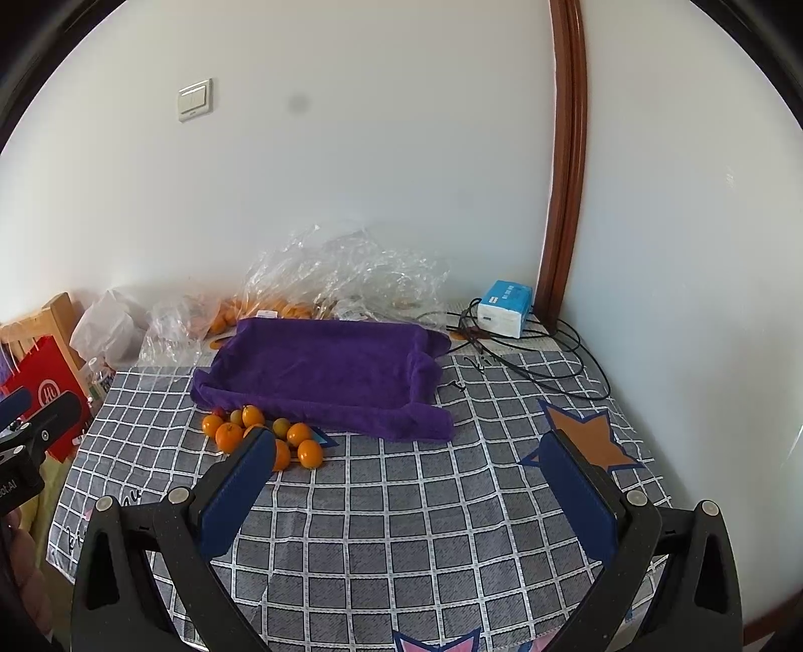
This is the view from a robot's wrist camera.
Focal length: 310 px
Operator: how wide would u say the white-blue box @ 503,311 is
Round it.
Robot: That'd be about 9 cm.
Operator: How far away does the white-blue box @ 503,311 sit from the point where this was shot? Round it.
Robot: 56 cm, roughly.
